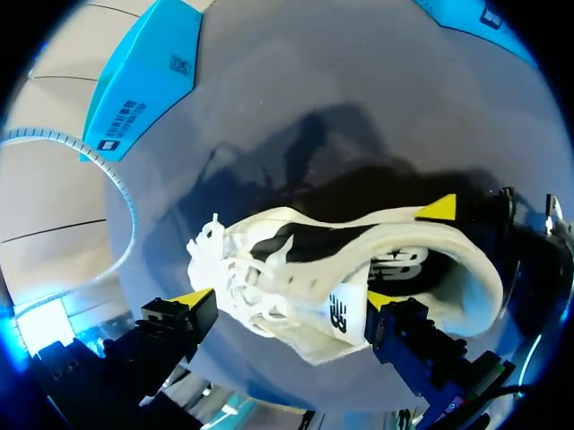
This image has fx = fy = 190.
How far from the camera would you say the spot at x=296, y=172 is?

19.3 cm

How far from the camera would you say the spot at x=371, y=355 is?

18.4 cm

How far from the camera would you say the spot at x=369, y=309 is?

8.6 cm

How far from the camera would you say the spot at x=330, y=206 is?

18.5 cm

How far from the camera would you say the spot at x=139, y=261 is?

36.3 cm

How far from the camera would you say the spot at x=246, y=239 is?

15.9 cm

